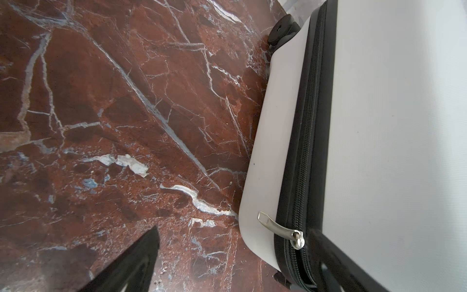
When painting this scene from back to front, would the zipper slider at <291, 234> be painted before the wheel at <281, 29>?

no

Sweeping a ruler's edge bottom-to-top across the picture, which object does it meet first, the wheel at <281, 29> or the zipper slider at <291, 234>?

the zipper slider

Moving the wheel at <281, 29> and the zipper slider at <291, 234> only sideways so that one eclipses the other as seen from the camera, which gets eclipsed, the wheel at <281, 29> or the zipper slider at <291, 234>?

the wheel

